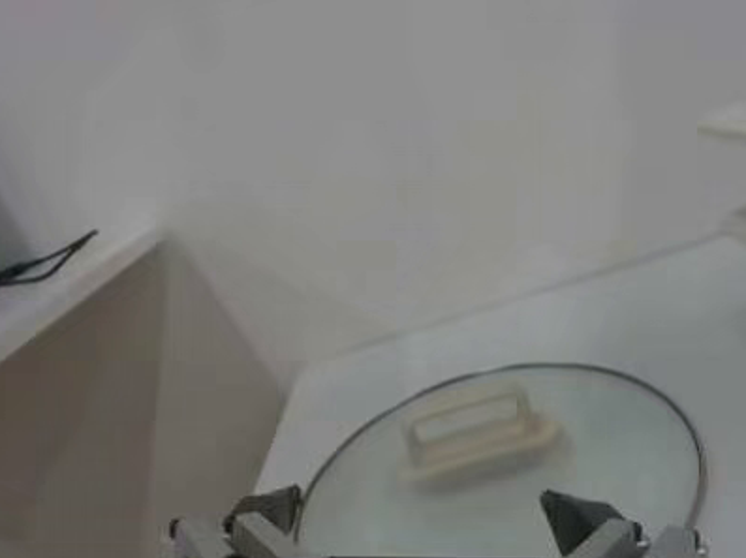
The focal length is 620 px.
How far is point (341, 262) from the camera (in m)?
0.665
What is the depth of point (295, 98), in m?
0.595
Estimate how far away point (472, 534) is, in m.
0.386
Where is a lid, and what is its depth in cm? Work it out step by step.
Position in the image: (427, 489)
Edges: (327, 461), (703, 461)
Span in the image = 703 − 327 = 376 px
Physical span ≈ 27.9 cm
Depth = focal length × physical span / span in the image = 620 × 27.9 / 376 = 46.0 cm
